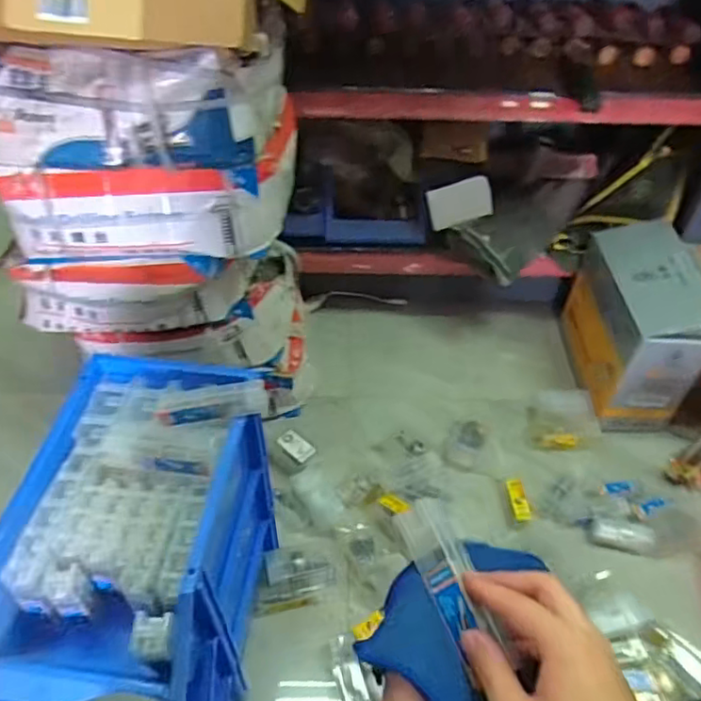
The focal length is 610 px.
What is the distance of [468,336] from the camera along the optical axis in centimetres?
126.5

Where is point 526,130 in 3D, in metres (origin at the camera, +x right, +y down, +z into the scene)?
(0.341, -0.427, 1.183)

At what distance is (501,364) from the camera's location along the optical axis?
4.036 ft

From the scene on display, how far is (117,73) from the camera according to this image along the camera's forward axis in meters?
0.678

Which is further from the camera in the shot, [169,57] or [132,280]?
[132,280]

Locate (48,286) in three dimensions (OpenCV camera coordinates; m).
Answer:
(-0.446, -0.094, 0.902)

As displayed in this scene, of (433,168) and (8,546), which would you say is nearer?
(8,546)

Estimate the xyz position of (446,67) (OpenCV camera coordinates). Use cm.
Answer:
(16.4, -48.7, 104.9)

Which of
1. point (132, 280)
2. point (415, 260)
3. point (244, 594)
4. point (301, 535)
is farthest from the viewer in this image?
point (415, 260)

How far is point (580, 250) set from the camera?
1.213 m

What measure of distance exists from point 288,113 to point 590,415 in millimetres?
741

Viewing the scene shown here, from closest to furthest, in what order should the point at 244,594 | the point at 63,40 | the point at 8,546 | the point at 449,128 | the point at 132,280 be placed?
1. the point at 8,546
2. the point at 63,40
3. the point at 244,594
4. the point at 132,280
5. the point at 449,128

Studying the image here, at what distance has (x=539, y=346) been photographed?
4.151 feet

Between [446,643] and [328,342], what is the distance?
35.53 inches

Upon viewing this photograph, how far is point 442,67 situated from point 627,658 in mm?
969

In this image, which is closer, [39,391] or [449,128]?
[449,128]

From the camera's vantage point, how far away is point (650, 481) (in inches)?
41.20

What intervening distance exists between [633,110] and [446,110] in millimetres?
326

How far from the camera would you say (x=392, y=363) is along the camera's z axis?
4.063 feet

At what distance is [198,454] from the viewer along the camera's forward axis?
0.624m

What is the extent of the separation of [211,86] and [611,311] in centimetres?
75.1

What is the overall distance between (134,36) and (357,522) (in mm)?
728

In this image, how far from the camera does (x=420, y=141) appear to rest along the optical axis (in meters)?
1.132
